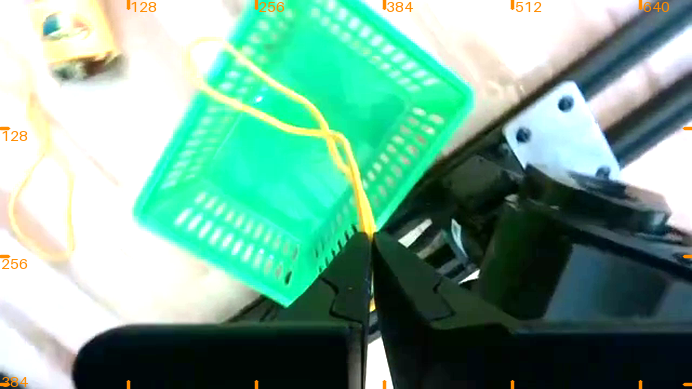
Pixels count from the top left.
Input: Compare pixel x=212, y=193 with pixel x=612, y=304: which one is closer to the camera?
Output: pixel x=612, y=304
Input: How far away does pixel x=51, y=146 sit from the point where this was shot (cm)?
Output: around 22.1 centimeters
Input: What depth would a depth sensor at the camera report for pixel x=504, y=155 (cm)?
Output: around 20.4 centimeters
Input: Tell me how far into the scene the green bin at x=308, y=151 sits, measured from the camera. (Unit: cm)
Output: around 23.1 centimeters
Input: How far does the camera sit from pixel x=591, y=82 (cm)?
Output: around 21.1 centimeters
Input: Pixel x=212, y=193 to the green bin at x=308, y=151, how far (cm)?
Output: around 6.9 centimeters
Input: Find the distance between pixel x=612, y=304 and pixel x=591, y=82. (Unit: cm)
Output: around 17.4 centimeters
